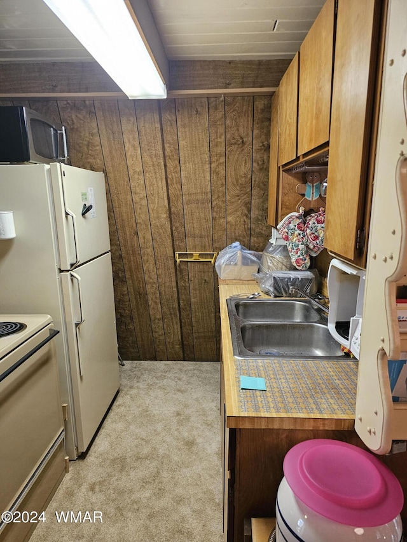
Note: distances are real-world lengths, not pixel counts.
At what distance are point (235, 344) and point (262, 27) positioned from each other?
1.84 meters

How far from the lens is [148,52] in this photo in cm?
158

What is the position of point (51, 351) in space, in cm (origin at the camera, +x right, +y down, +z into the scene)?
(-82, 44, 175)

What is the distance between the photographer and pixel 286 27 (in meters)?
1.91

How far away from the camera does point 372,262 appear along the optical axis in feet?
2.71

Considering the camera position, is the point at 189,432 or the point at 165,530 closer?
the point at 165,530

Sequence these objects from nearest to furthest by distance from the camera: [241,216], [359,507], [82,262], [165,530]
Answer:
[359,507], [165,530], [82,262], [241,216]

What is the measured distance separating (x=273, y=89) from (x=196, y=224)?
1154 mm

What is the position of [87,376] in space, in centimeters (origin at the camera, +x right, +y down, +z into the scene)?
(-74, 67, 206)

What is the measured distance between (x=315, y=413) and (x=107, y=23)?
1.69m

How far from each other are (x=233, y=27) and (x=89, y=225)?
4.84ft

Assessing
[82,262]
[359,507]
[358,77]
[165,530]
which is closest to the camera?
[359,507]

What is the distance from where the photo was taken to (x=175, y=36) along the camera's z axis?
1.99 m

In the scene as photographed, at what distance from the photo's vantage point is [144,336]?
124 inches

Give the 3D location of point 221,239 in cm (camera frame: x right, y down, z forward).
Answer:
(16, -27, 281)

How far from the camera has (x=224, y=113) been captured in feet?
8.11

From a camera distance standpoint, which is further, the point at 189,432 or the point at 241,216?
the point at 241,216

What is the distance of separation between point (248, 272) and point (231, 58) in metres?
1.57

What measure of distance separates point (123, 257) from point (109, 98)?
4.11 ft

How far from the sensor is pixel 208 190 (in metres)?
2.66

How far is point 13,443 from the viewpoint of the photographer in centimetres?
142

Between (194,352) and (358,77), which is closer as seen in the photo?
(358,77)

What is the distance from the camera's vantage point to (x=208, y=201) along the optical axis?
8.83 feet
